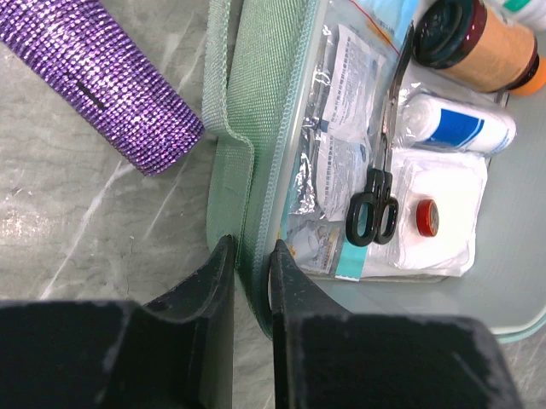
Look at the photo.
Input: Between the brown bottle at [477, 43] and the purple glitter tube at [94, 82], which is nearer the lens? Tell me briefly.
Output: That's the purple glitter tube.
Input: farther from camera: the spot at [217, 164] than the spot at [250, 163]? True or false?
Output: true
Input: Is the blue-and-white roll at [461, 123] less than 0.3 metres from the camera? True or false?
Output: true
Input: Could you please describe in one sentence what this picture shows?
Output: A gripper is at the edge of an open green case holding scissors, bottles and packaged supplies, with a sparkly purple object lying beside it on a grey marbled surface.
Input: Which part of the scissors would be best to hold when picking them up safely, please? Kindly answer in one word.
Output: Handles
